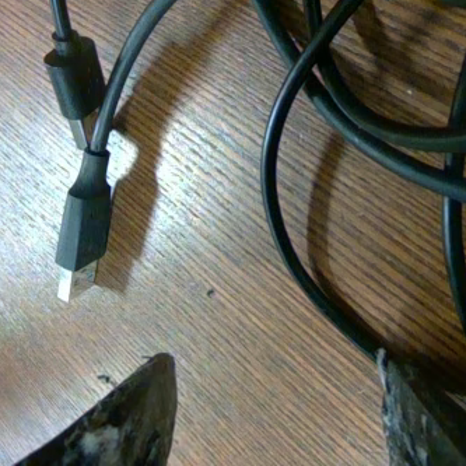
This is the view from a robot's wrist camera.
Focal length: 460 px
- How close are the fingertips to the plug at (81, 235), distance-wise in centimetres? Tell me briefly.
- That's about 7.2 cm.
